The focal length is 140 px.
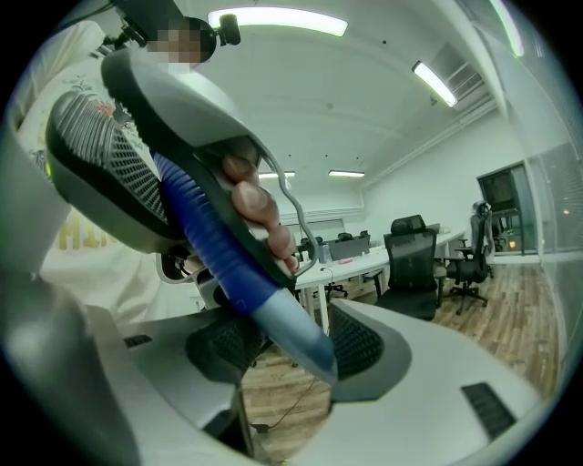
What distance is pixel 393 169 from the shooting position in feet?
12.225

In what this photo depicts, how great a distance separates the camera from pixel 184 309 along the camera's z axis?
198.4 cm

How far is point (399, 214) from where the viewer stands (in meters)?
3.835

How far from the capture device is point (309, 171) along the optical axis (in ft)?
15.742

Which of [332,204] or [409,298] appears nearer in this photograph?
[409,298]

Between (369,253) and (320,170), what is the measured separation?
12.423 ft

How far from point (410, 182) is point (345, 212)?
260.3cm

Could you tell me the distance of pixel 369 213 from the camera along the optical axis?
5.164 meters

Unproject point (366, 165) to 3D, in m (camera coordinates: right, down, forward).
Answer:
(2.759, -2.522, 4.460)

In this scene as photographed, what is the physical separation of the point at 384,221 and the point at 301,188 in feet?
10.877

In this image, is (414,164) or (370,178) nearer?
(414,164)

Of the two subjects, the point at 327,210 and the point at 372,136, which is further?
the point at 327,210

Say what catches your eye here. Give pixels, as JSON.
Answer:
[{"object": "handle", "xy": [214, 241]}]

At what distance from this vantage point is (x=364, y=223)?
5.461 m

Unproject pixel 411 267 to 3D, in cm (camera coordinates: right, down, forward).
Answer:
(131.3, 38.1, 122.0)

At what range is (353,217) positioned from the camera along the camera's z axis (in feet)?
18.317

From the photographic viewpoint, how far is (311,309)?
1908mm

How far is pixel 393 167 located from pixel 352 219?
2593mm
